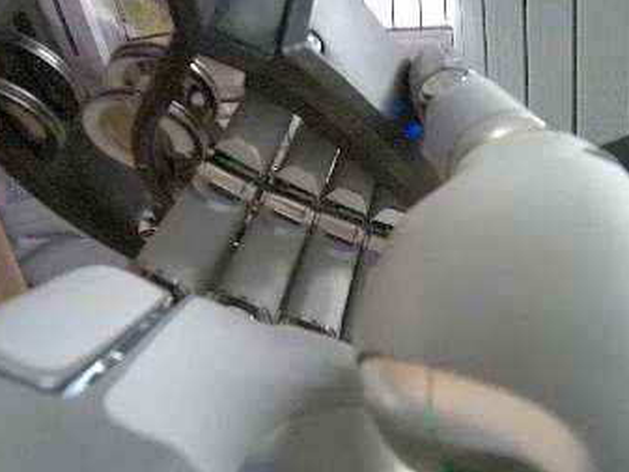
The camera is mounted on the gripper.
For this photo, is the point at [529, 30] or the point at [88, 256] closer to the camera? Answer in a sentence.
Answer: Pretty sure it's the point at [88, 256].
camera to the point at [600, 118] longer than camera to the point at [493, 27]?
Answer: No.
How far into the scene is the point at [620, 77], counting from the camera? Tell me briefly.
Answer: Roughly 1.19 m.
